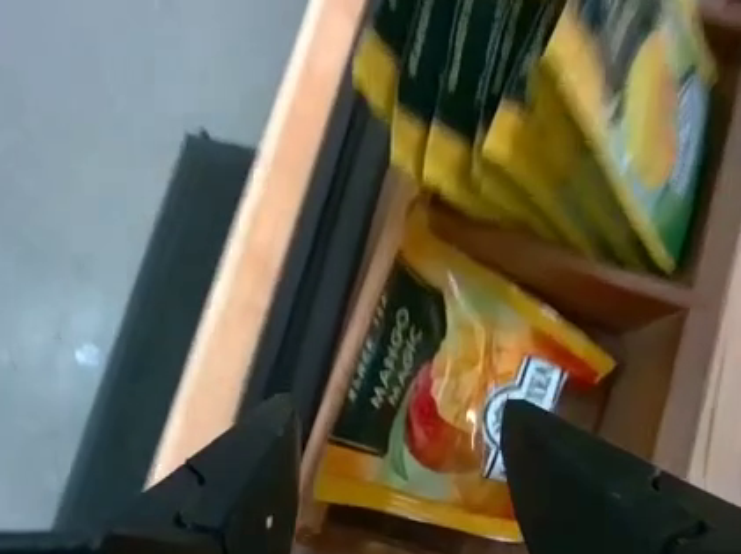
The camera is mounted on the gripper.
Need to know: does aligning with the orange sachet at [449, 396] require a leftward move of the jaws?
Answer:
No
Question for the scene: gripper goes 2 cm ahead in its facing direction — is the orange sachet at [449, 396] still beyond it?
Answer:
Yes
